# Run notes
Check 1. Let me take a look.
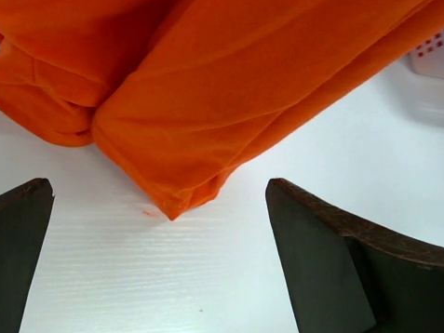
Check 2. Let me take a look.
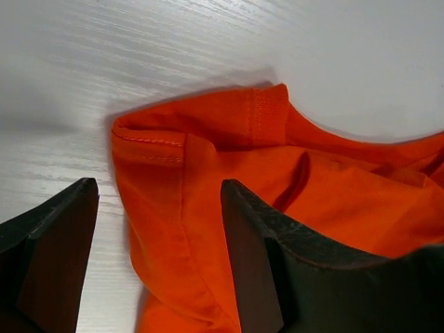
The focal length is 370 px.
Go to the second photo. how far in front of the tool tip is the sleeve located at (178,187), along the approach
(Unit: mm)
9 millimeters
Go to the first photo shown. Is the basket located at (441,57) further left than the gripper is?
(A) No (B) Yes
(A) No
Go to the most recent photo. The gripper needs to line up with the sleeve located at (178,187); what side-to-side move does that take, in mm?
9 millimeters to the right
